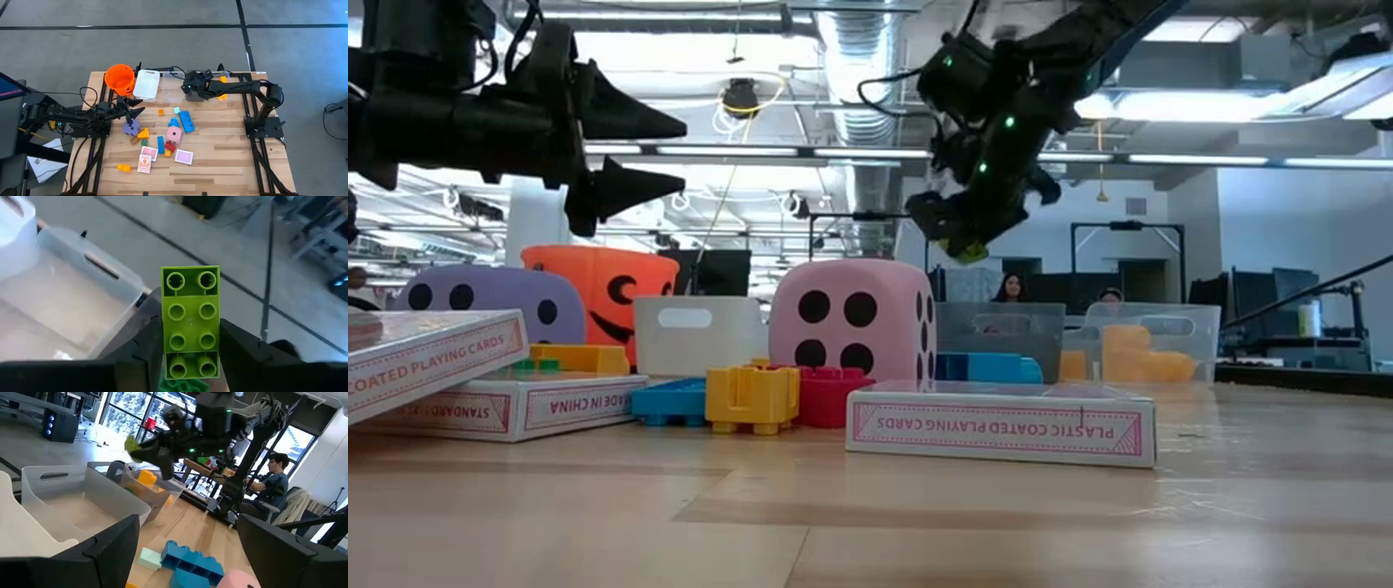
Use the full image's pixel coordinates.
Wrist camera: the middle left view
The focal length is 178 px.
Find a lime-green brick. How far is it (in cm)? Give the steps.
Position in the image: (191, 321)
Edge pixels: (190, 266), (192, 378)
Apparent size = sqrt((192 - 190)**2 + (378 - 266)**2) = 112 px
Actual size ~ 6.2 cm
Depth = focal length * actual size / apparent size = 178 * 6.2 / 112 = 9.9 cm
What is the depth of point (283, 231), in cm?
353.7
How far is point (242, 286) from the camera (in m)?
1.987
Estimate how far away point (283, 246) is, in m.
3.086
